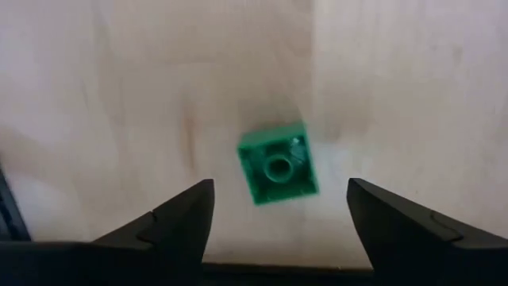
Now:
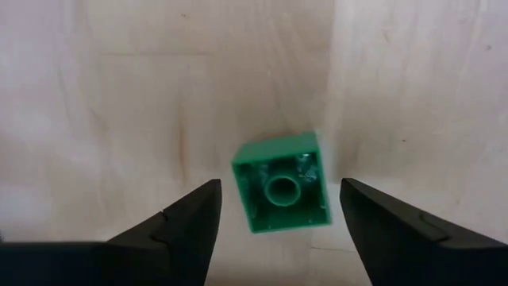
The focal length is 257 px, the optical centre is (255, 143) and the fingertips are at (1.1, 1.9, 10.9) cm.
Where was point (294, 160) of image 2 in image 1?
[286, 144]
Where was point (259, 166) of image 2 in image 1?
[258, 150]
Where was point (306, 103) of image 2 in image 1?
[295, 96]
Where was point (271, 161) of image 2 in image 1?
[268, 146]
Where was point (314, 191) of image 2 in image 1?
[304, 167]
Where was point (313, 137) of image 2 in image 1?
[301, 122]
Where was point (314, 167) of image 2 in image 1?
[303, 148]
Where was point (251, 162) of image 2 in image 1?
[251, 147]
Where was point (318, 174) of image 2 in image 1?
[307, 153]
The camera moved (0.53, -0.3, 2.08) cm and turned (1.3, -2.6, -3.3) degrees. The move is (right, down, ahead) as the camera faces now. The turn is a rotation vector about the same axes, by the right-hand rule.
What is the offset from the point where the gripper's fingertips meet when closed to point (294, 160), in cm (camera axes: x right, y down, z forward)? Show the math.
Match in image 1: (286, 144)
Lens distortion: small
Corrected for the turn = (286, 144) rotated by (-1.3, 2.6, 3.3) degrees = (298, 152)
Disparity in y = 152 - 160 = -8 px, too small to triangulate
Depth: about 9.2 cm
Right of the camera = (x - centre x) * depth / focal length = (294 - 255) * 9.2 / 257 = 1.4 cm
Down from the camera = (y - centre y) * depth / focal length = (160 - 143) * 9.2 / 257 = 0.6 cm
From the fingertips = (right, down, depth) - fingertips = (1.4, 0.6, 9.2) - (1.1, 1.9, 10.9) = (0.3, -1.3, -1.7) cm
Would closing now pinch that exact spot? maybe
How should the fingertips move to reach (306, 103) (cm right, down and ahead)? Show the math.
Match in image 1: (295, 96)
Lens distortion: small
Corrected for the turn = (295, 96) rotated by (-1.3, 2.6, 3.3) degrees = (309, 104)
Disparity in x = 309 - 306 = 3 px, too small to triangulate
Depth: about 9.8 cm
Right of the camera = (x - centre x) * depth / focal length = (306 - 255) * 9.8 / 257 = 1.9 cm
Down from the camera = (y - centre y) * depth / focal length = (103 - 143) * 9.8 / 257 = -1.5 cm
From the fingertips = (right, down, depth) - fingertips = (1.9, -1.5, 9.8) - (1.1, 1.9, 10.9) = (0.8, -3.4, -1.1) cm
Would closing now pinch that exact spot? no
